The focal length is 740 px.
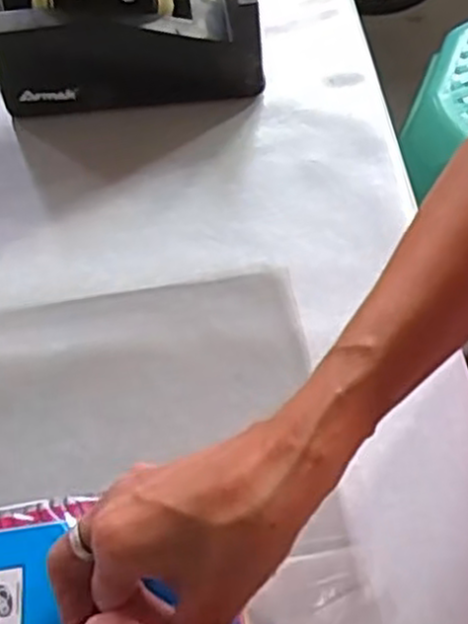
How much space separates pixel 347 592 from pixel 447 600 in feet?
0.172

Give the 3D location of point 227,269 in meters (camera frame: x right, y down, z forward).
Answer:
(-0.004, -0.031, 0.513)

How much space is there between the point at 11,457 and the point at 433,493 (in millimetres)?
244

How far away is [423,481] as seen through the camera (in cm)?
45.5

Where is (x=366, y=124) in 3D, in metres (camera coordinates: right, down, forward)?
(0.104, -0.147, 0.566)

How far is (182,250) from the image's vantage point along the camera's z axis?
517 millimetres

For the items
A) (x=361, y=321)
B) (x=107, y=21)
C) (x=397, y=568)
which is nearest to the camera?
(x=361, y=321)

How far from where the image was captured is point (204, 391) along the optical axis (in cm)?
47.2

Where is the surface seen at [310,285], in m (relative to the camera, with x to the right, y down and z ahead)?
(0.052, -0.020, 0.511)

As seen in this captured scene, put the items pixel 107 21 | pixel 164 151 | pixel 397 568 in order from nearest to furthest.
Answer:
pixel 397 568
pixel 107 21
pixel 164 151

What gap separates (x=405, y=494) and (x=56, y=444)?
0.203 m

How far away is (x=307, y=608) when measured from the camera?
43.0 cm

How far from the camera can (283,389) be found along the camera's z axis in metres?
0.476

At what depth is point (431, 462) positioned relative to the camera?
45.8 centimetres

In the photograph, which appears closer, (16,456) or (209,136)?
(16,456)

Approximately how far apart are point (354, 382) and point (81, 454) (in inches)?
8.49

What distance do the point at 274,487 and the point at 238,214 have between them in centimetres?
27.5

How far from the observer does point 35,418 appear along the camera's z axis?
1.527 feet

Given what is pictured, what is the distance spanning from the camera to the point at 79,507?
394mm

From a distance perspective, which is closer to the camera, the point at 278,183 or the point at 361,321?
the point at 361,321

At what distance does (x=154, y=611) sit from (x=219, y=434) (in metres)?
0.135

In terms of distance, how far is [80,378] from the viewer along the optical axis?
1.560 feet

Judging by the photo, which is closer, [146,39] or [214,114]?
[146,39]
